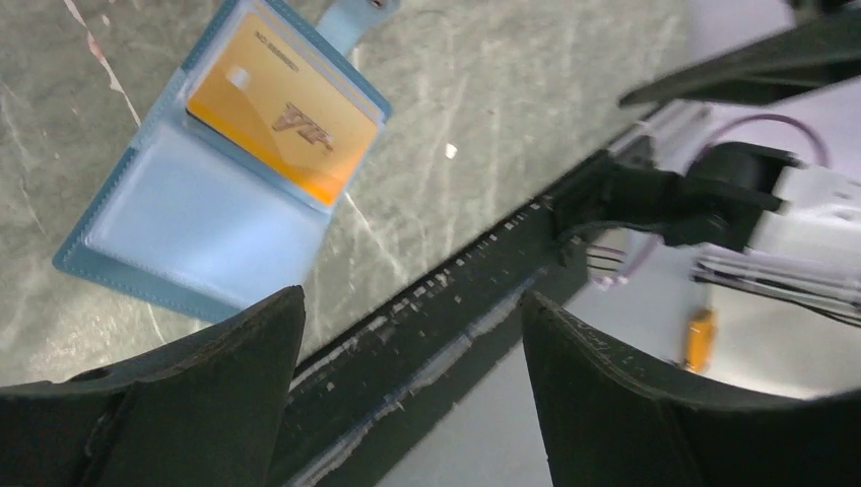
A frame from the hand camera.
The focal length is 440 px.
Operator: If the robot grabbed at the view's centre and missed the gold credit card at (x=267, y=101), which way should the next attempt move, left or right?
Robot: left
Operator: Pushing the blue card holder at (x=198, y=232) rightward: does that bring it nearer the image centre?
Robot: yes
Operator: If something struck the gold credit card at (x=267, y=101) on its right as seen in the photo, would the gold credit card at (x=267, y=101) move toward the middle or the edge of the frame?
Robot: the edge
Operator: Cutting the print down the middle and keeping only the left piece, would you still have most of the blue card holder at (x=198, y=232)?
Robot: yes
